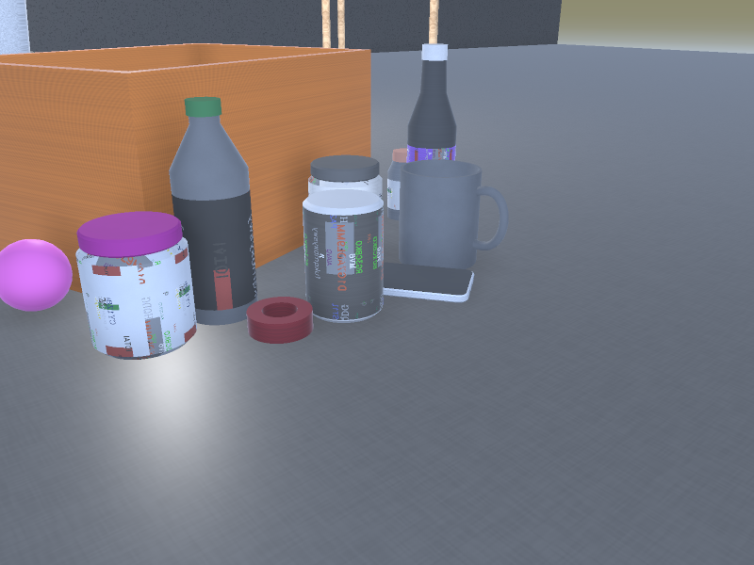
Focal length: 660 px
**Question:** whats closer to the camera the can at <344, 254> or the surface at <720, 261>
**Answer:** The can at <344, 254>.

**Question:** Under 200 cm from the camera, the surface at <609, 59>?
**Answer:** No.

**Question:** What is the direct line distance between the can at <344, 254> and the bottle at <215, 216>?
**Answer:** About 11.6 cm.

